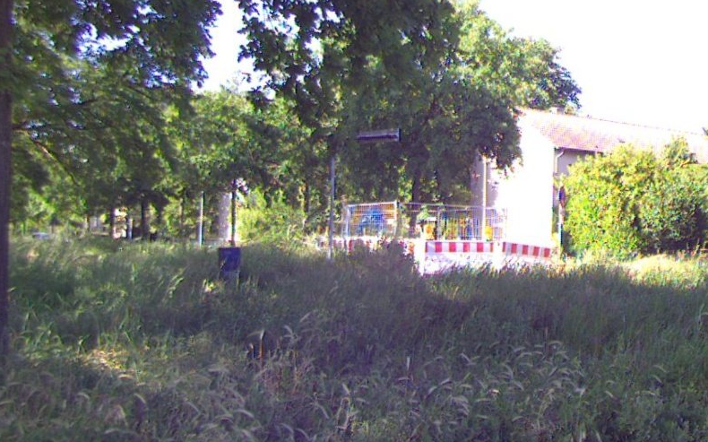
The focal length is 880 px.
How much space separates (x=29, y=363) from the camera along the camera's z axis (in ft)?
20.4

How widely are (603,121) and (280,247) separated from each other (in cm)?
5163

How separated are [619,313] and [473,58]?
25.7 m

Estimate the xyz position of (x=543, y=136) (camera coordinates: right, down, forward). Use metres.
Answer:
(12.70, -5.42, 57.67)

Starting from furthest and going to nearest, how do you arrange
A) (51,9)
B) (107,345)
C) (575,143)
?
(575,143)
(51,9)
(107,345)

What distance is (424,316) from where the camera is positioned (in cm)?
865

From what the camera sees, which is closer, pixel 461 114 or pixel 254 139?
pixel 461 114

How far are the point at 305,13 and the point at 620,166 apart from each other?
42.3 meters

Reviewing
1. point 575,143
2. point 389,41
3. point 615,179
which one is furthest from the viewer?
point 575,143

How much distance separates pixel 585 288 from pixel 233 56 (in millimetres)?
4268

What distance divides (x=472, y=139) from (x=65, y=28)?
24381mm

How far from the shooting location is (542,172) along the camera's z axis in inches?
2266

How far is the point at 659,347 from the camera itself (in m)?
7.16

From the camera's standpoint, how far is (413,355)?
21.6 ft

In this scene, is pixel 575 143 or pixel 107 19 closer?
pixel 107 19

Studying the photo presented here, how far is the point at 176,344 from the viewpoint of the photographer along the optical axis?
7228 millimetres

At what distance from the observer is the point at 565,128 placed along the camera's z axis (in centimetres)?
5945

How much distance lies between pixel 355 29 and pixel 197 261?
11790mm

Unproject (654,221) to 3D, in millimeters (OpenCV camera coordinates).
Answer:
(15592, -4, 44287)

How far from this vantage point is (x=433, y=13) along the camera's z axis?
20.5ft

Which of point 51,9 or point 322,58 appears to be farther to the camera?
point 51,9

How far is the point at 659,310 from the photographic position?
8.46 metres

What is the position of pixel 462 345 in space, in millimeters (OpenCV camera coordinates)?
(911, 988, 7221)
